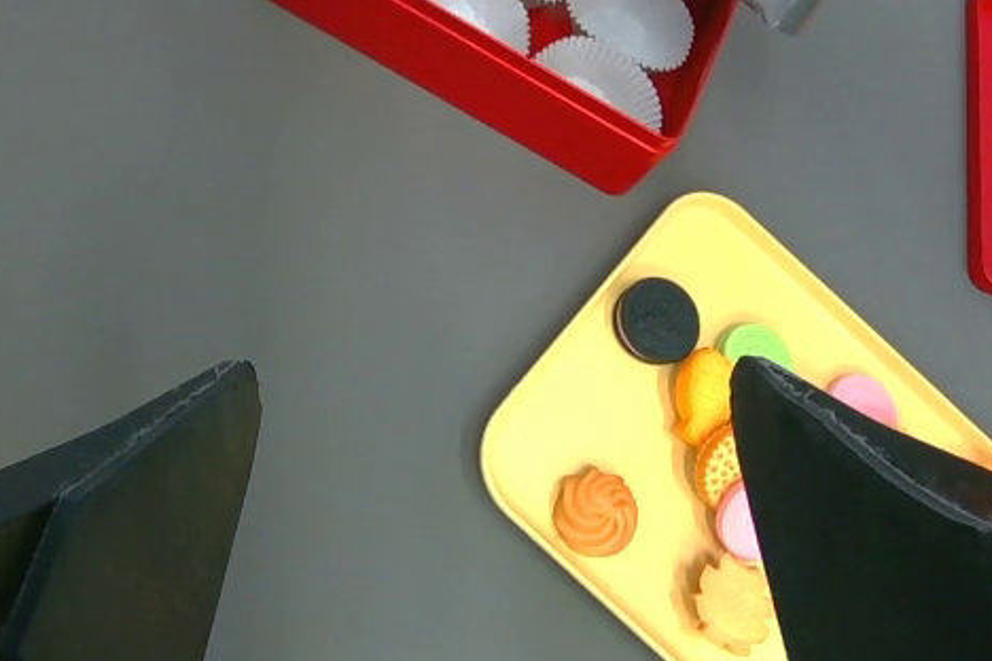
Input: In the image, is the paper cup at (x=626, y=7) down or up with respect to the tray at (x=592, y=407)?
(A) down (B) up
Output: (B)
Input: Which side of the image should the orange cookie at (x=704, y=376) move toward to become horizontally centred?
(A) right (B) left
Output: (B)
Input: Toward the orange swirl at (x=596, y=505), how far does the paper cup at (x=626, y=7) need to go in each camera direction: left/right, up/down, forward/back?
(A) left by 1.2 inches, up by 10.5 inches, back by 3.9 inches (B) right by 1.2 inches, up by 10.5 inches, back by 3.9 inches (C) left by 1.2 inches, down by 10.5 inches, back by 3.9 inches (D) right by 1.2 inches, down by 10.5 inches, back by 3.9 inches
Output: (C)
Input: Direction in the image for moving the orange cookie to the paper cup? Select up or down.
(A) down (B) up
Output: (B)
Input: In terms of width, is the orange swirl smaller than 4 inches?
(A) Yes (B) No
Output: (A)
